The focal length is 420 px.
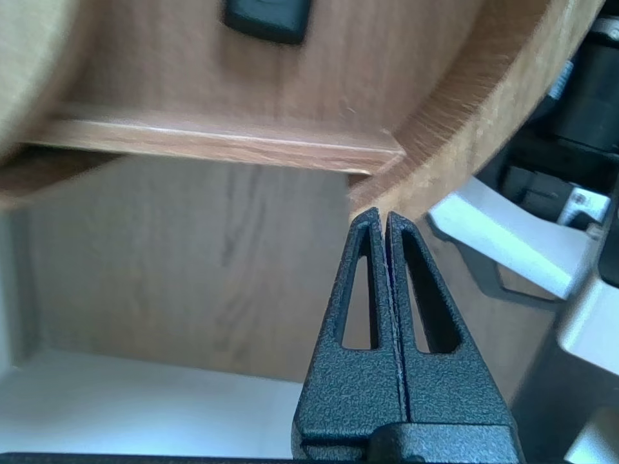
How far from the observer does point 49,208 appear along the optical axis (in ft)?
2.953

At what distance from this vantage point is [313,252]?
36.30 inches

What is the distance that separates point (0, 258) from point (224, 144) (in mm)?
848

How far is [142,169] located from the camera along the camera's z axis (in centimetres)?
87.3

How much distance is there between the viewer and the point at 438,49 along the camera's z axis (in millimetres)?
256

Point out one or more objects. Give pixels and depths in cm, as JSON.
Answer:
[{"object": "open drawer", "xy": [483, 122], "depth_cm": 17.1}]

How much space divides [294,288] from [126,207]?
1.278 feet

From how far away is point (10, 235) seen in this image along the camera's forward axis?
0.869 metres

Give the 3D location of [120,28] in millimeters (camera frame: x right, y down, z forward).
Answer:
(-109, -119, 257)

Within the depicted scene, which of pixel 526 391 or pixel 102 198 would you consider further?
pixel 102 198

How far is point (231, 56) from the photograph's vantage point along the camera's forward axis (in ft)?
0.862

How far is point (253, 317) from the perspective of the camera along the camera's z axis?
0.980m

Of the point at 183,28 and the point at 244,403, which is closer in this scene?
the point at 183,28

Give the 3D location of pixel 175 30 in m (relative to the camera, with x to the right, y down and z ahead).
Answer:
(-0.078, -0.119, 0.258)

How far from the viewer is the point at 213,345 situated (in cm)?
100.7

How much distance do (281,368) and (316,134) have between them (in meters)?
0.872

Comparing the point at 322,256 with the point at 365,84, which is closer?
the point at 365,84

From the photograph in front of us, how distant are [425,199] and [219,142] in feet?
0.370
